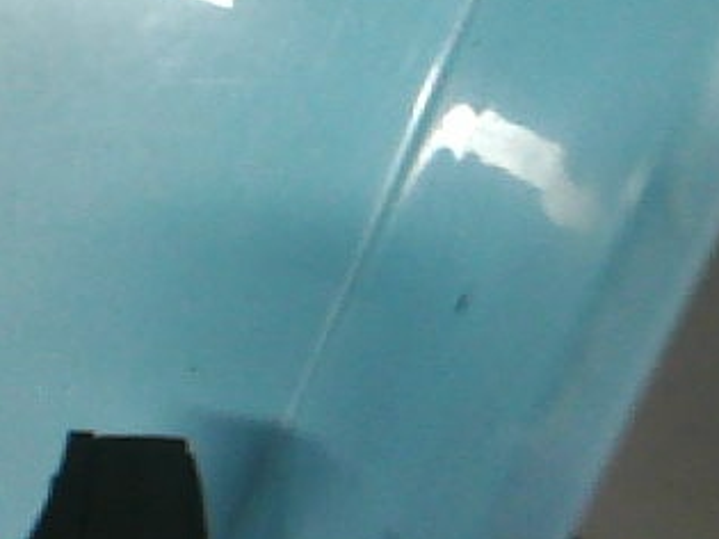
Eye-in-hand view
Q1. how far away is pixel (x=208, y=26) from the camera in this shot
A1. Roughly 15.3 cm.

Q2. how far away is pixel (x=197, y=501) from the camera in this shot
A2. Roughly 10.4 cm.

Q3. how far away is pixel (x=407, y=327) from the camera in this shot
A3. Roughly 12.5 cm.

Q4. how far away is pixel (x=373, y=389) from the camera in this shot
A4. Roughly 12.7 cm.

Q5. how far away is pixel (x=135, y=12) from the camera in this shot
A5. Roughly 15.0 cm.

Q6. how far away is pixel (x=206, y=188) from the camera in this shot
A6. Roughly 16.1 cm.

